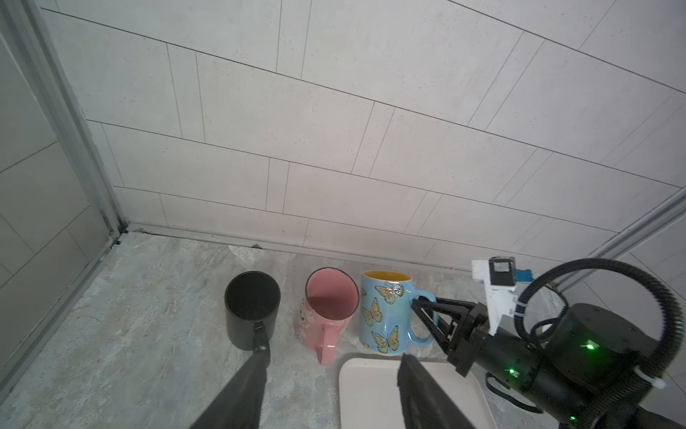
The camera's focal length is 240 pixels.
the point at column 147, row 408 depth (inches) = 13
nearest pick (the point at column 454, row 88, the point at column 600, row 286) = point at column 454, row 88
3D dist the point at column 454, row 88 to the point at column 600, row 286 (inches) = 28
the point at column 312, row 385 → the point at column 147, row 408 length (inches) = 9
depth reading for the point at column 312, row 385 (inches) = 15
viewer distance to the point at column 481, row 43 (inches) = 14
